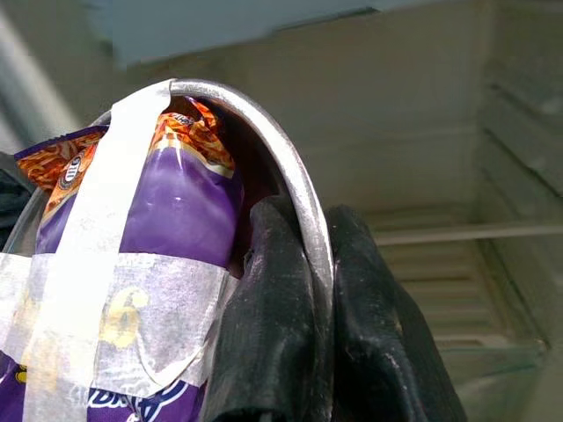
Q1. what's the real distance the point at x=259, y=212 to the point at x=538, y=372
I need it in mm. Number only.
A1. 475

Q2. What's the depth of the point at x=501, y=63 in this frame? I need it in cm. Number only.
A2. 40.5

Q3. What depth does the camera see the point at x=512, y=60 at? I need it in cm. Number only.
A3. 38.4

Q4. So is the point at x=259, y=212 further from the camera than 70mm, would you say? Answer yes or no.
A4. Yes

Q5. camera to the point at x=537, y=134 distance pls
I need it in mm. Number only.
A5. 358

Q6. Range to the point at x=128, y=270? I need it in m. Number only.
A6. 0.099

